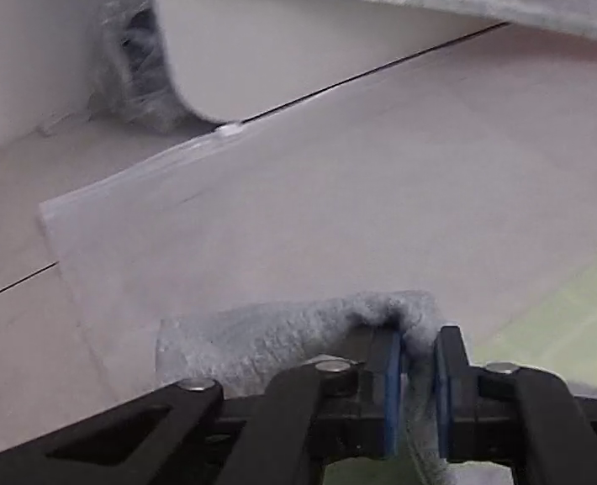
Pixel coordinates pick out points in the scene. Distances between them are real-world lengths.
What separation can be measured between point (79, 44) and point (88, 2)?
0.03 m

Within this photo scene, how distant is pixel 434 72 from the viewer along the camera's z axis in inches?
17.95

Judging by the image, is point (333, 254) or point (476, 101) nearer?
point (333, 254)

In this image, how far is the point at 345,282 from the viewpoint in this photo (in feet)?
1.04

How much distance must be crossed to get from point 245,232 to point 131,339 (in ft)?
0.29

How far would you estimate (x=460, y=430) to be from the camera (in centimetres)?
9.3

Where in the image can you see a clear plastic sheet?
(294, 211)

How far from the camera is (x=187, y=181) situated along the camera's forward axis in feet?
1.27

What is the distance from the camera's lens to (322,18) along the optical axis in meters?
0.42

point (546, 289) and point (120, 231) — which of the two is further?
point (120, 231)

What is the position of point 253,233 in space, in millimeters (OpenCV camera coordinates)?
(-25, -5, 349)

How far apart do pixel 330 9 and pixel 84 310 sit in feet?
0.85

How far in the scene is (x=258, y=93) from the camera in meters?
0.43

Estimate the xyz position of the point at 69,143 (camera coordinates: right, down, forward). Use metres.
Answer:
(-0.171, -0.069, 0.438)

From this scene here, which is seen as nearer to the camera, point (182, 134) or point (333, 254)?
point (333, 254)

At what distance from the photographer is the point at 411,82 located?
448mm

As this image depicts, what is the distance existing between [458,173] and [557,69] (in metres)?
0.16

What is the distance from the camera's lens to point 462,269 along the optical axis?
0.31m
